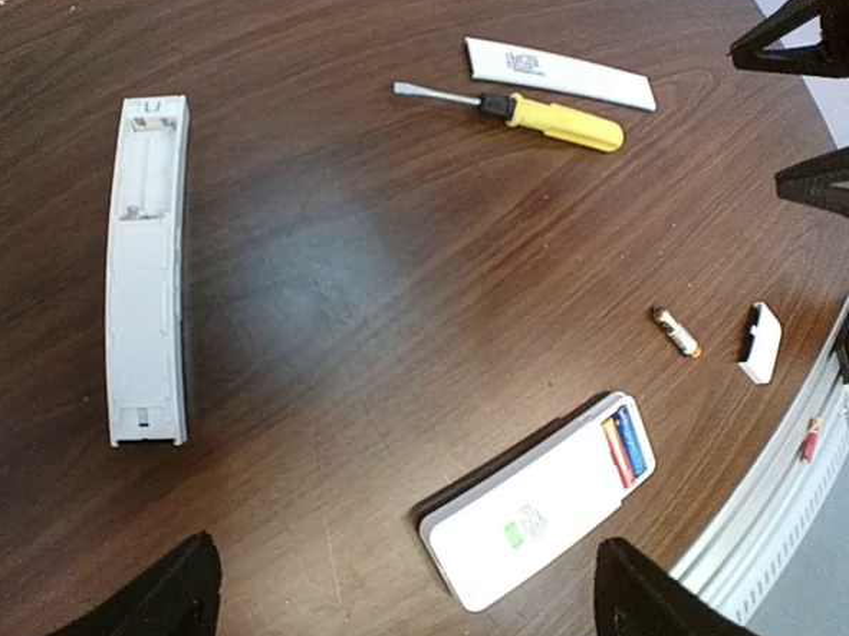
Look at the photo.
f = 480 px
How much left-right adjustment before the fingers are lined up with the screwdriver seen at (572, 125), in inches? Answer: Right: 3.7 inches
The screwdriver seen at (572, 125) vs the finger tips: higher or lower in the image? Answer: Higher
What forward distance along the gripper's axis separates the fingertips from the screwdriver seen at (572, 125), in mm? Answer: 215 millimeters
